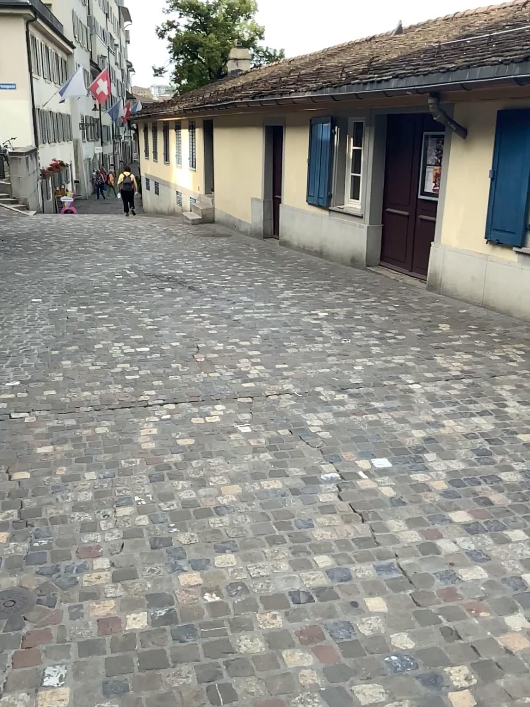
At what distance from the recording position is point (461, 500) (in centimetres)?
349

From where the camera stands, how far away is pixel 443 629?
2.58 m

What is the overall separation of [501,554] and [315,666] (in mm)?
1092

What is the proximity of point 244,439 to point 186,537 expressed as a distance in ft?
3.41

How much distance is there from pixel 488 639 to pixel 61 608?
5.00 feet

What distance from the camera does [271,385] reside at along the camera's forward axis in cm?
494

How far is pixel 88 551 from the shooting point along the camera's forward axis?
2.98 m

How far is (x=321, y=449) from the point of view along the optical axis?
3988 millimetres

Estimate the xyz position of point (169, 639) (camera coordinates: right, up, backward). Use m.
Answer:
(-0.33, -0.98, -2.47)

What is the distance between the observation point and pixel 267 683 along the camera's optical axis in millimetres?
2291

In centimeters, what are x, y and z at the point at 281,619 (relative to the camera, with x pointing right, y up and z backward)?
(6, -96, -261)

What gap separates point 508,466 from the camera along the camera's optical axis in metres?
3.83

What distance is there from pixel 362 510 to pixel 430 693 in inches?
45.2

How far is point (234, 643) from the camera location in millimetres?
2473

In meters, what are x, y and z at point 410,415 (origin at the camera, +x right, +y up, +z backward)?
(0.91, -0.39, -4.50)

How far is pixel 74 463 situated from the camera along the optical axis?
375 centimetres
